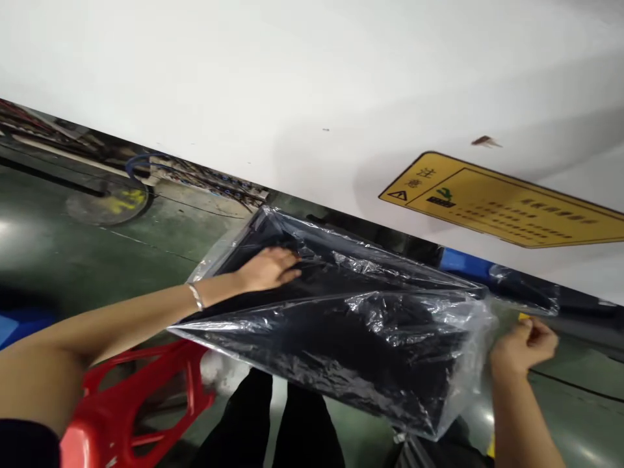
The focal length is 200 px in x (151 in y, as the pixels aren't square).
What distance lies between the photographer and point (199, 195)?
3.951 ft

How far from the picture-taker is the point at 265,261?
1.302 feet

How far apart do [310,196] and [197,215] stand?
1120 mm

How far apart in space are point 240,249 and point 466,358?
1.724 ft

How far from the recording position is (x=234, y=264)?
0.450 m

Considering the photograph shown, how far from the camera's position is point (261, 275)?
37.4 centimetres

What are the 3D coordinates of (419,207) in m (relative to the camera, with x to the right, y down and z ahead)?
(0.093, -0.031, 0.170)

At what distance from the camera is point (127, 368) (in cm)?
102.6

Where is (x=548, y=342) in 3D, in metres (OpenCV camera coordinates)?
(0.405, 0.247, 0.337)

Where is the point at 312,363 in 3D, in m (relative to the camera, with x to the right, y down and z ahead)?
(0.001, 0.324, 0.394)

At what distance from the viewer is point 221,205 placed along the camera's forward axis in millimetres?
1185

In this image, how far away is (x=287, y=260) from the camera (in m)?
0.409

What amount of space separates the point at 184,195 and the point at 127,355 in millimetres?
1025

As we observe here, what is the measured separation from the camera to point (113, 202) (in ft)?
3.699

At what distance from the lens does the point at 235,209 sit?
1.188 m
